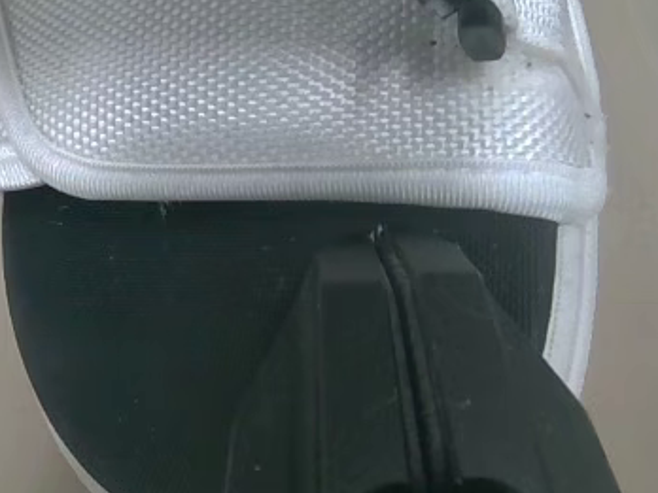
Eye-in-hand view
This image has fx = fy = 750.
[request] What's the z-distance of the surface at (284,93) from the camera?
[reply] Approx. 9.4 cm.
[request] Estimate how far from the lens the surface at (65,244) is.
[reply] Approx. 11.7 cm.
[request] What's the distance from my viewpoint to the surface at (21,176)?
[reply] Approx. 11.9 cm.
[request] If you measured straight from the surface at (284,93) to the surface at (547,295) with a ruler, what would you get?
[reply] Approx. 4.3 cm.
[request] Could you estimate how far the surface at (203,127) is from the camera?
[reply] Approx. 9.7 cm.
